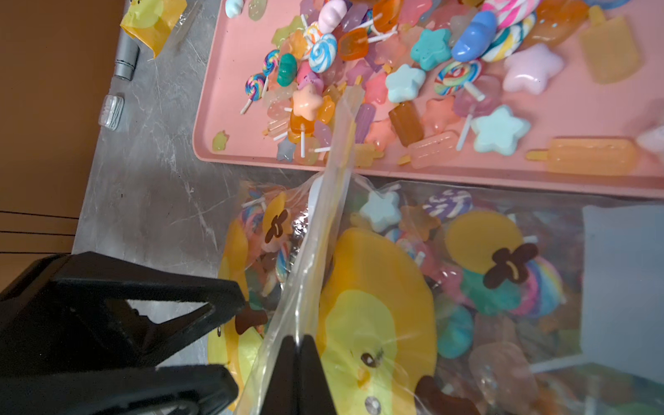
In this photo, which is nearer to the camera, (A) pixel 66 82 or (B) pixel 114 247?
(B) pixel 114 247

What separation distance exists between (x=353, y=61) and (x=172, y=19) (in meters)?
0.302

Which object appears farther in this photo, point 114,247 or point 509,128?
point 114,247

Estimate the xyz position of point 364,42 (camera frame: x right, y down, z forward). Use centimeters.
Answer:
(2.2, -11.1, 20.1)

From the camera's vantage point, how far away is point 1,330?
3.52 inches

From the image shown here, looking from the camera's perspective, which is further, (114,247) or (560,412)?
(114,247)

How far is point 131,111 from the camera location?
0.444 meters

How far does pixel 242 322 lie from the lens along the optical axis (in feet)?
0.605

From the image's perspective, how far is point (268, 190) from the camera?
0.216 meters

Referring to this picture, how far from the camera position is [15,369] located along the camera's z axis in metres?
0.091

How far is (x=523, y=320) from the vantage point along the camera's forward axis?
128 millimetres

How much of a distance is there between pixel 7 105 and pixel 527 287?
76.3cm

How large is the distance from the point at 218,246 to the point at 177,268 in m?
0.076

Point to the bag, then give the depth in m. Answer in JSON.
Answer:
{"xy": [383, 284], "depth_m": 0.147}

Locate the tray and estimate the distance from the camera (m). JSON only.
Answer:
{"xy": [236, 77], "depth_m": 0.293}

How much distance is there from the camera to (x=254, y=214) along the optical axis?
8.11 inches

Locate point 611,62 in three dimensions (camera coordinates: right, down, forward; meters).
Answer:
(0.125, -0.061, 0.140)

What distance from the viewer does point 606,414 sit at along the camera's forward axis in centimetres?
12.8

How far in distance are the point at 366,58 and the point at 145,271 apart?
191 millimetres
